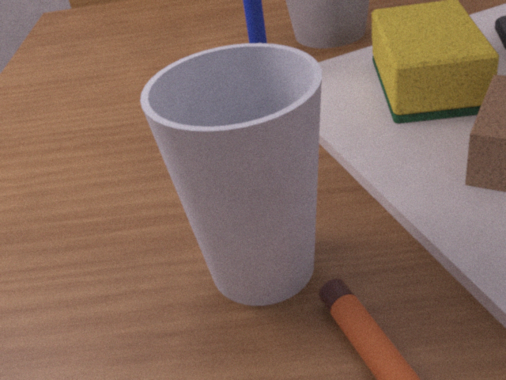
Between the cup at 244,165 and the sponge at 431,61, the one more in the foreground is the cup.
The camera is separated from the point at 198,199 by 24.3 cm.
For the point at 380,36 versus the point at 494,111, closer to the camera is the point at 494,111.
The image puts the point at 244,37 at a depth of 54.4 cm.
The distance between the lens and the point at 433,36 is 38.0 cm.
The point at 152,13 is at a depth of 62.8 cm.
The camera sees the point at 239,212 at a depth of 24.1 cm.
As the crow flies, the cup at 244,165 to the sponge at 431,61 is 18.2 cm.
